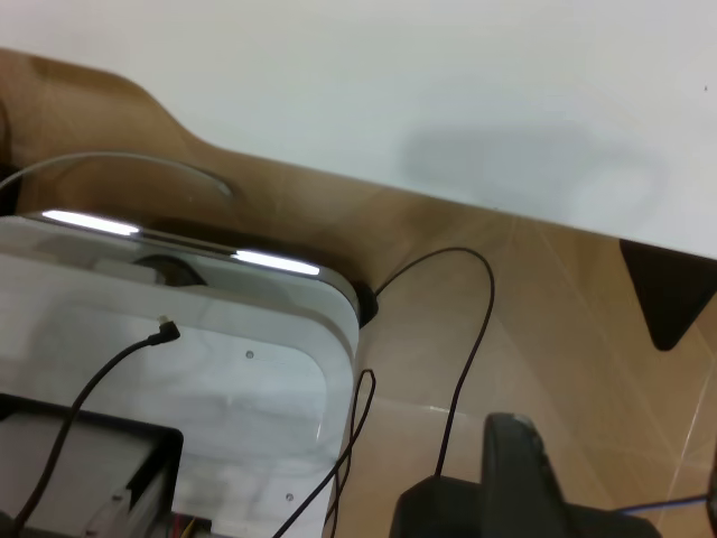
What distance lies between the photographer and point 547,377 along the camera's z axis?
1210mm

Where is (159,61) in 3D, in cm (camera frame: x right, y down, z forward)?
(-10.0, -11.1, 35.6)

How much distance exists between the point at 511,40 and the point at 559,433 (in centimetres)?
101.7

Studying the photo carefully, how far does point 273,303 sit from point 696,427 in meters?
0.922

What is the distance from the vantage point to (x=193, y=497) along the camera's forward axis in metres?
0.688

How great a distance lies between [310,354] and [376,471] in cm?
68.1

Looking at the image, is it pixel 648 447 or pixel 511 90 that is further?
pixel 648 447

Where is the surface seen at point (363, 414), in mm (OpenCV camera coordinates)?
(20, 252, 1231)

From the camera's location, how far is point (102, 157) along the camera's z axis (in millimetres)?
1160

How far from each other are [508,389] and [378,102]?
948mm

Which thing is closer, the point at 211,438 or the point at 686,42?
the point at 686,42

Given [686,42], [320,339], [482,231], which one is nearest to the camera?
[686,42]

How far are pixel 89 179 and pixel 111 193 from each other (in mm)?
43

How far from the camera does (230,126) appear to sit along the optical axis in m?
0.361

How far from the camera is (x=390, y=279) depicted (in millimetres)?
1182

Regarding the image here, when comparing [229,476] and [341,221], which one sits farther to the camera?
[341,221]

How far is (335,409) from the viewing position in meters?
0.661

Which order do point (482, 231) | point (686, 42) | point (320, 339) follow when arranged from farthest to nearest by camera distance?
point (482, 231), point (320, 339), point (686, 42)

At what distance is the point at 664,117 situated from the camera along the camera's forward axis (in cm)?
35.1

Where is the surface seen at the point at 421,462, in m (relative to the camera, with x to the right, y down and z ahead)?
(0.127, 0.344, 1.254)

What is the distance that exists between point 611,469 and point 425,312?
44.9 centimetres

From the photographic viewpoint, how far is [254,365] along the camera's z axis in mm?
652

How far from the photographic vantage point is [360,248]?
1.171 metres
